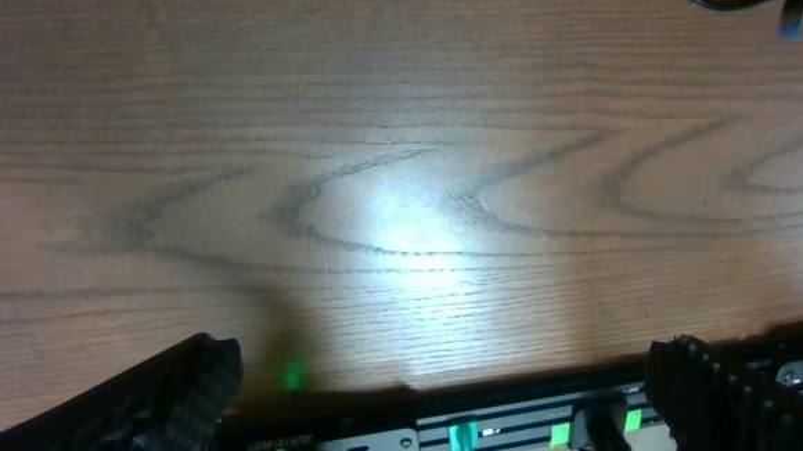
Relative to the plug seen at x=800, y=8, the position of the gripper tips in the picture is lower.
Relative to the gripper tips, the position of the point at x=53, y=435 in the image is lower.
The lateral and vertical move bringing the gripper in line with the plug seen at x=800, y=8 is 8.3 inches to the right and 2.3 inches up.
